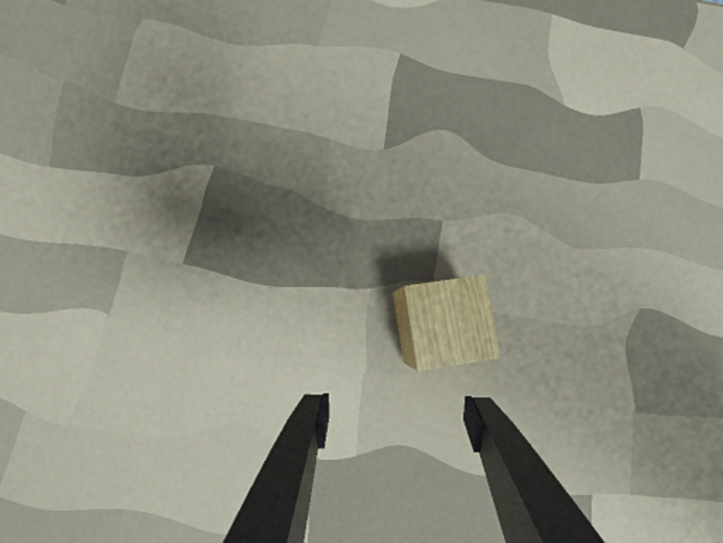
<question>At what distance from the camera does the cube near <445, 323> appear? Use a full sentence.</question>
<answer>From the lens, the cube near <445, 323> is about 25.9 centimetres away.</answer>
<question>Estimate depth: the spot at <67, 275>. Use a full sentence.</question>
<answer>The photo places the spot at <67, 275> at a depth of 29.9 centimetres.</answer>
<question>Can you estimate how far the spot at <332, 64> is from the cube near <445, 323>? Use a full sentence.</question>
<answer>As the crow flies, the cube near <445, 323> to the spot at <332, 64> is 22.4 centimetres.</answer>
<question>From the camera, how far is the spot at <527, 263>? Tell me briefly.</question>
<answer>The spot at <527, 263> sits 32.2 centimetres from the camera.</answer>
<question>How far away from the viewer does the spot at <326, 501> sit? Use a full sentence.</question>
<answer>The photo places the spot at <326, 501> at a depth of 29.1 centimetres.</answer>
<question>the depth at the spot at <62, 48>? Use a full sentence.</question>
<answer>From the viewpoint of this photo, the spot at <62, 48> is 32.0 centimetres away.</answer>
